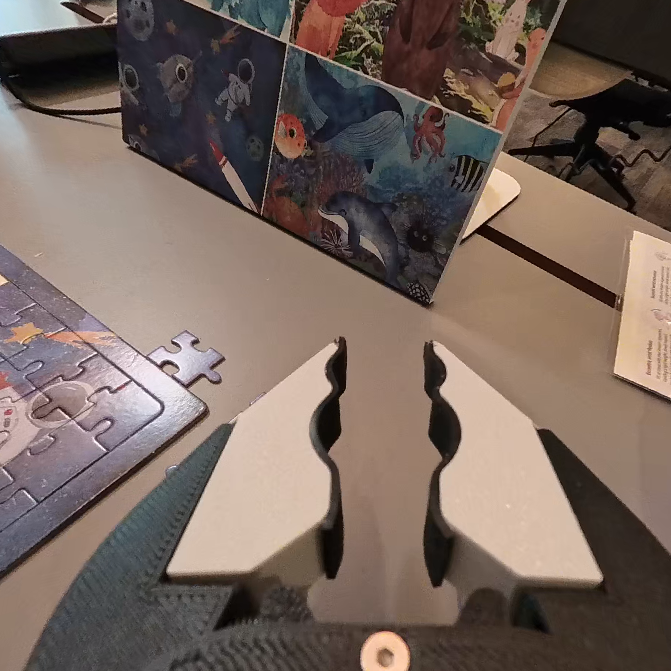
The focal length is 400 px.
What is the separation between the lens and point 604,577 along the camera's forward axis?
54 mm

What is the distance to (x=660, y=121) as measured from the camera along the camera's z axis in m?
1.574

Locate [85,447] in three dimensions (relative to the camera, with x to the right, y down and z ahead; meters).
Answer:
(-0.114, 0.054, 0.200)

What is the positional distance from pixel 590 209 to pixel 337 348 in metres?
0.411

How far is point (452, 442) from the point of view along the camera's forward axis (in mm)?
89

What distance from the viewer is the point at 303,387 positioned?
107 millimetres

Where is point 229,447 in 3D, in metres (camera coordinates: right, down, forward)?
(-0.022, 0.025, 0.088)

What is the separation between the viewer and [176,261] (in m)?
0.296

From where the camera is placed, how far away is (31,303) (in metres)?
0.260

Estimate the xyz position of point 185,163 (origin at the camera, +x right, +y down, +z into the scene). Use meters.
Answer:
(-0.115, -0.133, 0.361)

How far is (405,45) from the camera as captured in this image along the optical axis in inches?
9.58

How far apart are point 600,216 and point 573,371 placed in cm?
23.8

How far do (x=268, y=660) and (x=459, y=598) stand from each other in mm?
148

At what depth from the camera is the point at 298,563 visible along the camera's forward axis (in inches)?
2.55

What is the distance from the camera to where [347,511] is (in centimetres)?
18.3

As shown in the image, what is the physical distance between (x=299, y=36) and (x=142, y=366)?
221mm

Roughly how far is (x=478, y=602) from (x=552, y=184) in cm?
48.8

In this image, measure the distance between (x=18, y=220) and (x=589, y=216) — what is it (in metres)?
0.480
